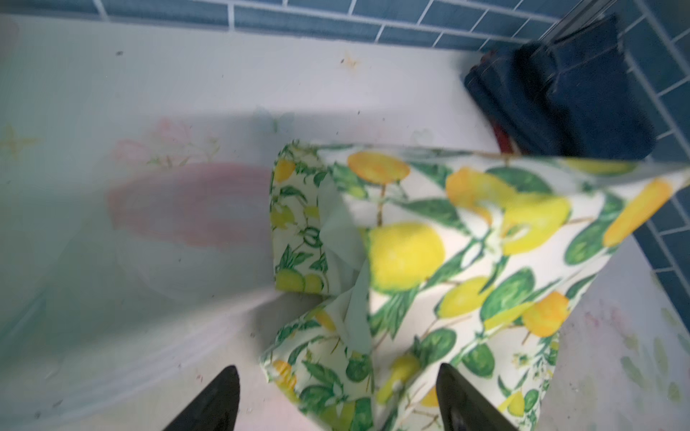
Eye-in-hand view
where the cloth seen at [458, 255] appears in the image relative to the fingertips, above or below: above
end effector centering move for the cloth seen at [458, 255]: right 37 millimeters and up 50 millimeters
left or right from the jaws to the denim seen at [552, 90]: right
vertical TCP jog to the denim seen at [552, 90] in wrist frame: up 105 millimeters
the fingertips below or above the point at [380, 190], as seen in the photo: below
